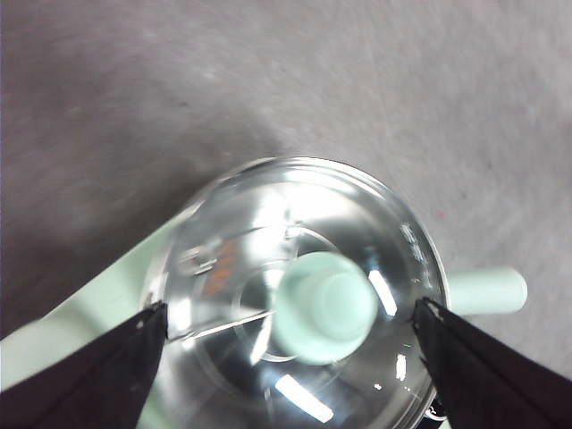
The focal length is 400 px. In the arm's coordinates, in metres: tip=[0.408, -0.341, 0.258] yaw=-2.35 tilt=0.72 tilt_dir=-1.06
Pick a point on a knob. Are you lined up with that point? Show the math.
Knob: at (323, 307)
Where the gripper would land if it went straight down: (231, 339)
Gap right in the image ≈ 0.021 m
Gap up in the image ≈ 0.006 m
Image right, in the arm's axes = (cos(yaw), sin(yaw)) = (cos(-2.35), sin(-2.35)) = (-0.703, -0.711)
Image up, in the arm's axes = (-sin(yaw), cos(yaw)) = (0.711, -0.703)
Move = gap right × image right + gap up × image up = 0.021 × (-0.703, -0.711) + 0.006 × (0.711, -0.703) = (-0.010, -0.019) m
New position = tip + move = (0.408, -0.341) + (-0.010, -0.019) = (0.398, -0.360) m
Distance to move = √((-0.010)² + (-0.019)²) = 0.021 m
Lined up (within 0.02 m)? 0.021 ≥ 0.02, so no
